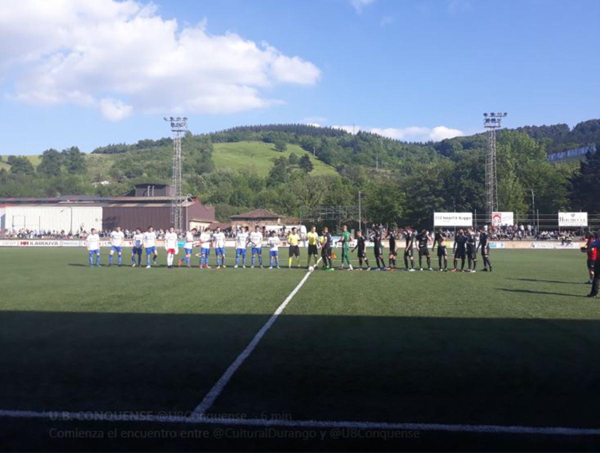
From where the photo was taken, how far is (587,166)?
2729 inches

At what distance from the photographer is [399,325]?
9.73m

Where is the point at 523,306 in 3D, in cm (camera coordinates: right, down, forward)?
(509, 183, 1224)

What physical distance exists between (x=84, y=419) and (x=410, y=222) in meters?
74.6

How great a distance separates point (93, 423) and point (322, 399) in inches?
89.9

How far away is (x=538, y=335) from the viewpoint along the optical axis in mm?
9047

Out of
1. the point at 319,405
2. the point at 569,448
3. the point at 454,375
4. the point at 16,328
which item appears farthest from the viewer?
the point at 16,328

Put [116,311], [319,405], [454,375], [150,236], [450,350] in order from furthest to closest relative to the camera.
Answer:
[150,236]
[116,311]
[450,350]
[454,375]
[319,405]

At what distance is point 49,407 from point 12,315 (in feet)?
20.1

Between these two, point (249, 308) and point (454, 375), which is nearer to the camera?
point (454, 375)

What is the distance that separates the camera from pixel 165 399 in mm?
5715

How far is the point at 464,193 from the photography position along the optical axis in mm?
75188

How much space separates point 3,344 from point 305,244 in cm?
4006

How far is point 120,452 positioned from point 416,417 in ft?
8.96

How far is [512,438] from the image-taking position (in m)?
4.78

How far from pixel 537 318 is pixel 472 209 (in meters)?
65.8

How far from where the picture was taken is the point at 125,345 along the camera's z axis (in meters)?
8.16

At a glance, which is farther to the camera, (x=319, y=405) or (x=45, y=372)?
(x=45, y=372)

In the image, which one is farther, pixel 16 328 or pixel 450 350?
pixel 16 328

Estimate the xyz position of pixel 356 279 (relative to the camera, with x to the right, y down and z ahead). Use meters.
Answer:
(1.93, 1.81, 18.45)

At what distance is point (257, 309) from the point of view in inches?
451

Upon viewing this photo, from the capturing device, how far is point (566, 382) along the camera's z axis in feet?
20.8

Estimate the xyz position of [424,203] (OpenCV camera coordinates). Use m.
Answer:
(17.66, -3.30, 76.44)
